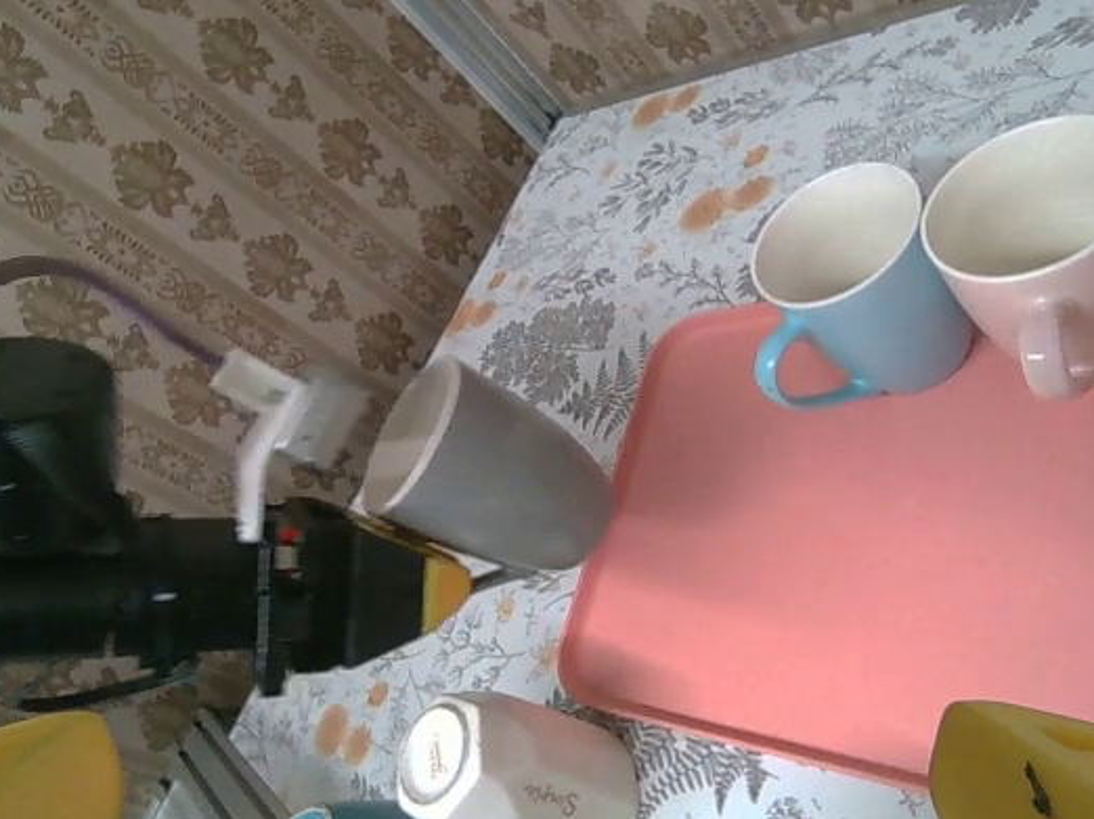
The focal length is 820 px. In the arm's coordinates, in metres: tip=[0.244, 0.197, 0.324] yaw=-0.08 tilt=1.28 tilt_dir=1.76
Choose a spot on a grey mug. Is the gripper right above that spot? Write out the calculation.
Grey mug: at (480, 474)
Where the gripper would land: below the picture
Error right in the picture ≈ -0.130 m
Error up in the picture ≈ 0.190 m
Picture right, in the arm's axes = (cos(yaw), sin(yaw)) = (cos(-0.08), sin(-0.08)) = (0.997, -0.080)
Picture up, in the arm's axes = (-sin(yaw), cos(yaw)) = (0.080, 0.997)
Move = error right · picture right + error up · picture up = -0.130 · (0.997, -0.080) + 0.190 · (0.080, 0.997) = (-0.114, 0.200) m
New position = tip + move = (0.244, 0.197) + (-0.114, 0.200) = (0.130, 0.397) m
Distance to move = √((-0.114)² + 0.200²) = 0.230 m
Lined up (within 0.02 m)? 0.230 ≥ 0.02, so no
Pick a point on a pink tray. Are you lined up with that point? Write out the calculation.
Pink tray: at (845, 564)
Where the gripper would land: below the picture
Error right in the picture ≈ -0.043 m
Error up in the picture ≈ 0.189 m
Picture right, in the arm's axes = (cos(yaw), sin(yaw)) = (cos(-0.08), sin(-0.08)) = (0.997, -0.080)
Picture up, in the arm's axes = (-sin(yaw), cos(yaw)) = (0.080, 0.997)
Move = error right · picture right + error up · picture up = -0.043 · (0.997, -0.080) + 0.189 · (0.080, 0.997) = (-0.028, 0.192) m
New position = tip + move = (0.244, 0.197) + (-0.028, 0.192) = (0.216, 0.389) m
Distance to move = √((-0.028)² + 0.192²) = 0.194 m
Lined up (within 0.02 m)? 0.194 ≥ 0.02, so no
